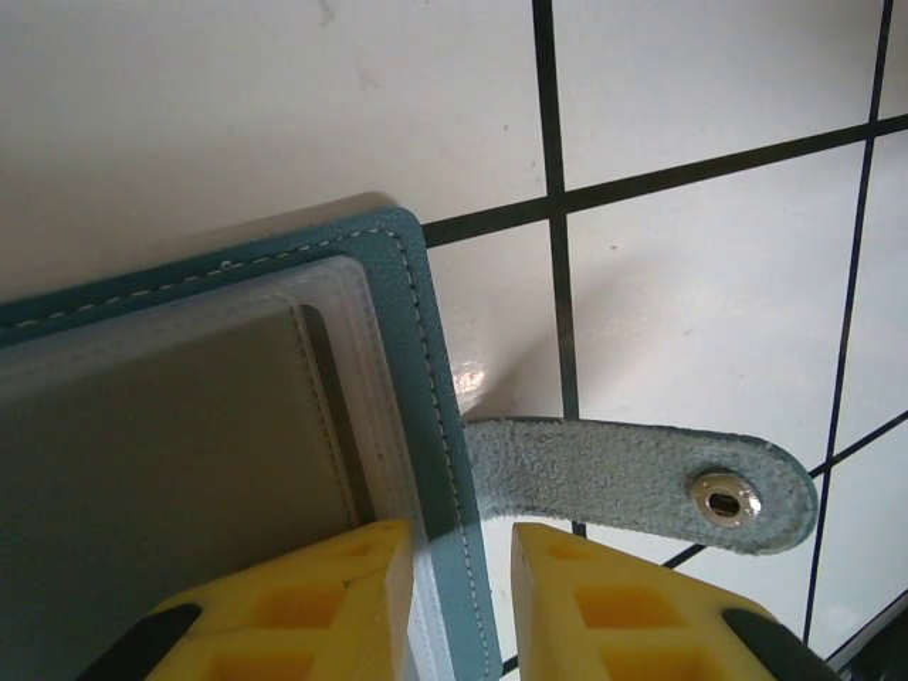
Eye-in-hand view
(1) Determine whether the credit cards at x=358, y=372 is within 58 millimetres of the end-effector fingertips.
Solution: Yes.
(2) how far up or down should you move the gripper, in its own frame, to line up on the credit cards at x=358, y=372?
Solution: 31 millimetres up.
